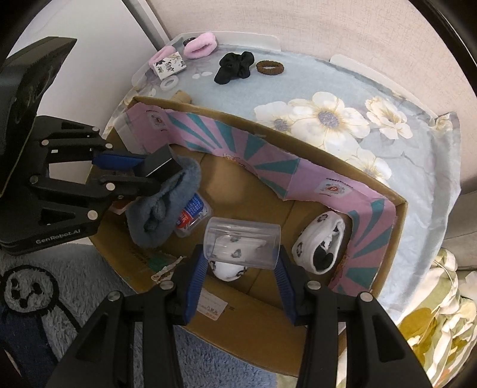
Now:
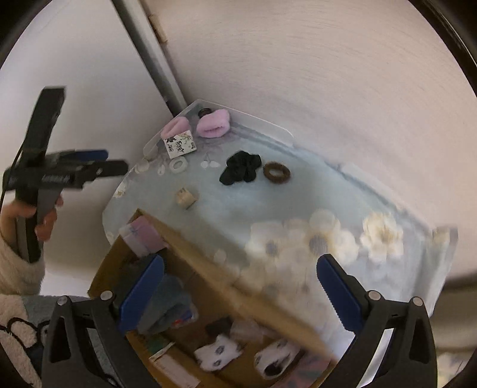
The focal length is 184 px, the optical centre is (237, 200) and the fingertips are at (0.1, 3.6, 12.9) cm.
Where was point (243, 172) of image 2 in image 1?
[238, 66]
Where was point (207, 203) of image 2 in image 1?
[204, 101]
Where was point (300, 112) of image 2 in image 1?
[283, 17]
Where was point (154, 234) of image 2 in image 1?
[152, 128]
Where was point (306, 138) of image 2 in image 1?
[292, 40]
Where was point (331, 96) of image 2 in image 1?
out of view
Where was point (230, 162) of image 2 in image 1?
[223, 62]
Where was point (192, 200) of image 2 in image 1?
[189, 99]
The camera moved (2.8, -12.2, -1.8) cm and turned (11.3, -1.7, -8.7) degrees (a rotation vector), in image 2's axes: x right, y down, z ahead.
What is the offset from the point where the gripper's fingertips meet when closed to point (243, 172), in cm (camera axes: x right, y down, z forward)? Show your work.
In image 1: (238, 66)
Lens distortion: too large to triangulate
Estimated depth ≈ 31.4 cm
Right of the camera = (x − centre x) × depth ÷ focal length = (243 − 237) × 31.4 ÷ 184 = 1.0 cm
Down from the camera = (y − centre y) × depth ÷ focal length = (172 − 200) × 31.4 ÷ 184 = -4.8 cm
From the fingertips = (right, down, depth) − fingertips = (1.0, -4.8, 31.4) − (0.1, 3.6, 12.9) = (0.9, -8.4, 18.5) cm
Between the fingers? no
